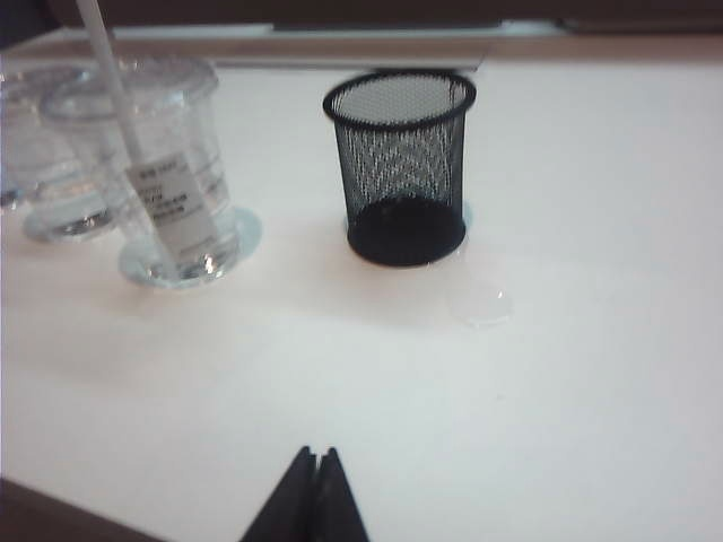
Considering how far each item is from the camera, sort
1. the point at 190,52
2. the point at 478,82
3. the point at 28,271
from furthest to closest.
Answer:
the point at 190,52 → the point at 478,82 → the point at 28,271

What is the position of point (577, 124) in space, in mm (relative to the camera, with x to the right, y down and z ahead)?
(193, -133, 475)

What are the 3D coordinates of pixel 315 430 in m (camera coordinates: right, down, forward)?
(-0.025, 0.077, 0.246)

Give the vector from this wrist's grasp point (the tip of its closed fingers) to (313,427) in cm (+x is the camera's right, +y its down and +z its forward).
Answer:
(-1.7, 3.9, 15.2)

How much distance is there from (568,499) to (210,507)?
150 mm

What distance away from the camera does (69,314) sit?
33.3 cm

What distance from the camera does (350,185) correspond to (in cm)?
31.8

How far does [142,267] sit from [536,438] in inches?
10.31

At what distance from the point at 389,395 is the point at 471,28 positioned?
2.076 ft

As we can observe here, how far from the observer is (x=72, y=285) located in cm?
35.9

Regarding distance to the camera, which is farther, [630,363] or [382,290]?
[382,290]

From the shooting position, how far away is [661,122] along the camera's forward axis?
0.46 metres

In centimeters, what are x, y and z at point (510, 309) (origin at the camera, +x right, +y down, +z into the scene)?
(8.2, 2.3, 29.7)

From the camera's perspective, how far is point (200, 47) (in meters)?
0.82

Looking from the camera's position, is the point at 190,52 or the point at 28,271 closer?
the point at 28,271

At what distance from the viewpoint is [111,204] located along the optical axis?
0.31 meters

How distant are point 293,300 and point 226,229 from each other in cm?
6.8

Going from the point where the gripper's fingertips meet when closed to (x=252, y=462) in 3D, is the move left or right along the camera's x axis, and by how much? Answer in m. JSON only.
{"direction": "left", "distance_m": 0.044}

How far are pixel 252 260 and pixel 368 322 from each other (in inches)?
4.27

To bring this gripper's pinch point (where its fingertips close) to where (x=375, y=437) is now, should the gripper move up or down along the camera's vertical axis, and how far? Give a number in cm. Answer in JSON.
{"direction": "down", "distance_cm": 4.1}

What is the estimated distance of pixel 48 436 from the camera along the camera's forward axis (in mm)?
259

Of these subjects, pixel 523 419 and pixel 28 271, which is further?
pixel 28 271

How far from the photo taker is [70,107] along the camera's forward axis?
26.7 cm

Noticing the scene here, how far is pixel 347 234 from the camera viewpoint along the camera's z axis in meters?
0.36

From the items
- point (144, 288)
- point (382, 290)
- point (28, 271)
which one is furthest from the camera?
point (28, 271)

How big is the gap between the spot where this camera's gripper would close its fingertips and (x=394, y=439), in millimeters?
150

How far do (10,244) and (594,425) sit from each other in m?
0.43
